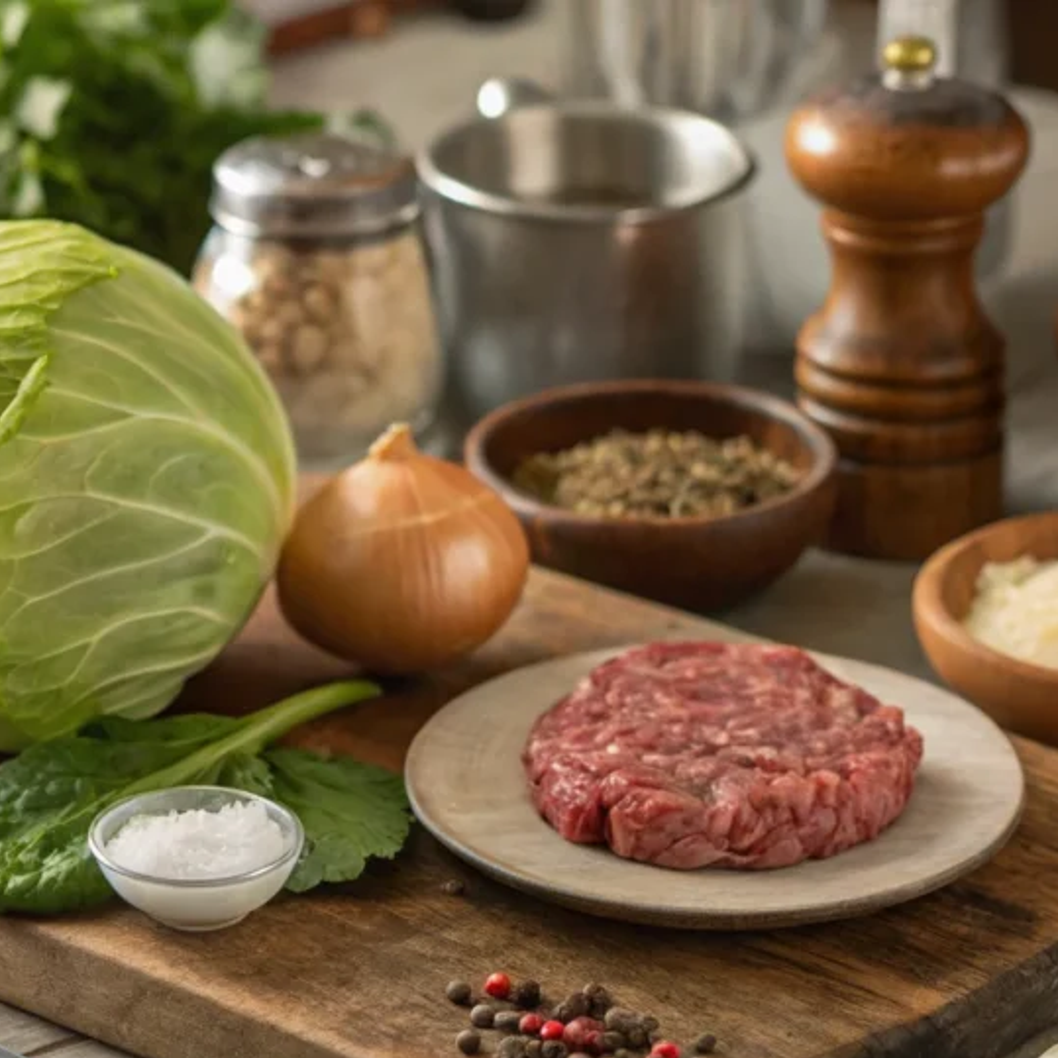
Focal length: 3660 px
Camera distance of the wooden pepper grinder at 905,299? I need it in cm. 116.8 centimeters
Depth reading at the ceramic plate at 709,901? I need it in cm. 93.5 centimeters
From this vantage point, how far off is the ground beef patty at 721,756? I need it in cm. 97.4 centimeters
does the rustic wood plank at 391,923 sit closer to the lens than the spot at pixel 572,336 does Yes
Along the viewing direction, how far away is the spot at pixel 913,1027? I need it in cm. 90.8 centimeters
